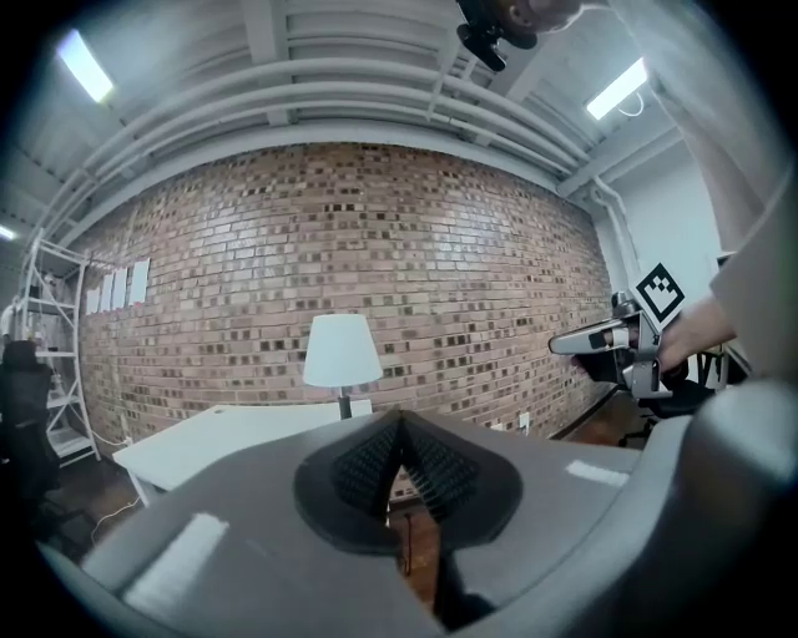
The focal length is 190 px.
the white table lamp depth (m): 0.425
